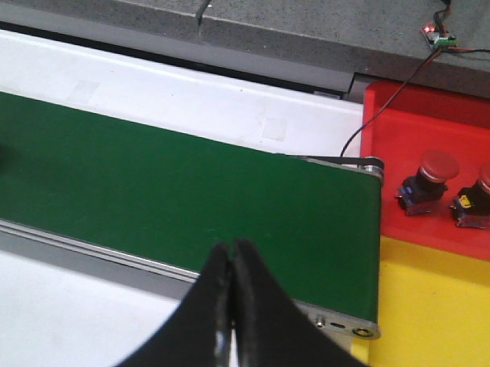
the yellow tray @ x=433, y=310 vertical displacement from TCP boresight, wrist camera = down 19.4cm
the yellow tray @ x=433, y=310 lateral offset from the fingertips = right 19.4cm
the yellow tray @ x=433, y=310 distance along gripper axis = 20.8cm
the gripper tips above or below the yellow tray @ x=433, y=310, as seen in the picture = above
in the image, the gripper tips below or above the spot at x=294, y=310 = above
